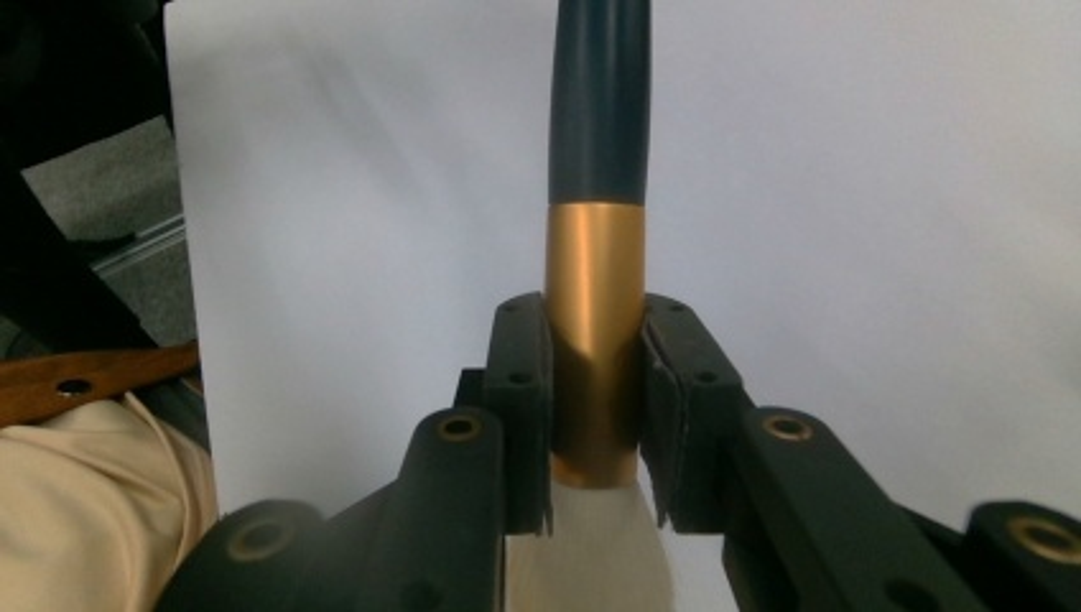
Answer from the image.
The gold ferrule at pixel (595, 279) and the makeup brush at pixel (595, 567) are 102 mm apart.
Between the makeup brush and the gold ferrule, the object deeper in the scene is the makeup brush.
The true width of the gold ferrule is 13 mm.
